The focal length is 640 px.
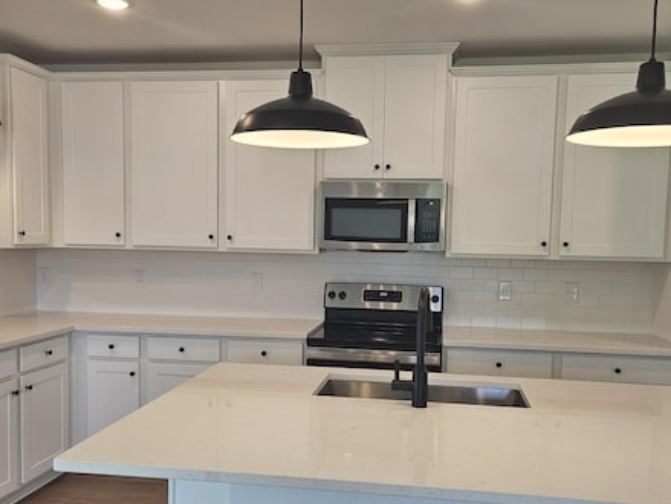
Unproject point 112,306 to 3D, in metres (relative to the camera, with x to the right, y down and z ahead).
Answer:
(-1.50, 0.37, 4.28)

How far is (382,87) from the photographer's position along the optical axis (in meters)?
3.63

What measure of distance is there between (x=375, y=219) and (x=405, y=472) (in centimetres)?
229

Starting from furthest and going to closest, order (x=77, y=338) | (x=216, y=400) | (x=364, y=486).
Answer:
(x=77, y=338)
(x=216, y=400)
(x=364, y=486)

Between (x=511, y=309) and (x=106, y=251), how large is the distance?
2676 millimetres

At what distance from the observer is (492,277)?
3.91m

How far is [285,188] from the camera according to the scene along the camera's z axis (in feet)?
12.4

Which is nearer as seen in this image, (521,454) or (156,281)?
(521,454)

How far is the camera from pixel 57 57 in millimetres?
4152

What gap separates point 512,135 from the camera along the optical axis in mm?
3575

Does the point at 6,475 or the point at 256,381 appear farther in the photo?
the point at 6,475

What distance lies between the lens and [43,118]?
3.90 meters

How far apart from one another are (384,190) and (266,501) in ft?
7.23

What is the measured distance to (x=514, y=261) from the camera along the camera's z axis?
12.8 feet

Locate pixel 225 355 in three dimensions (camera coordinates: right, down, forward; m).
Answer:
(-0.63, 0.59, 3.59)

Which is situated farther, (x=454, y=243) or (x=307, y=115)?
(x=454, y=243)

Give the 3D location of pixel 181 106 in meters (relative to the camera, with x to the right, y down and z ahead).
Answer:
(-0.92, -0.86, 3.87)

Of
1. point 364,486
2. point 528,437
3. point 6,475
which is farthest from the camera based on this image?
point 6,475

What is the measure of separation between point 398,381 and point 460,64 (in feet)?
8.22

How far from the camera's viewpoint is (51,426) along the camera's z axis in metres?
3.49

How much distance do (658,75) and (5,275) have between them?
3.79 m

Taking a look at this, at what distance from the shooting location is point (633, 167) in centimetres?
349

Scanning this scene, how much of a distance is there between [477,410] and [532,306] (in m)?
2.06
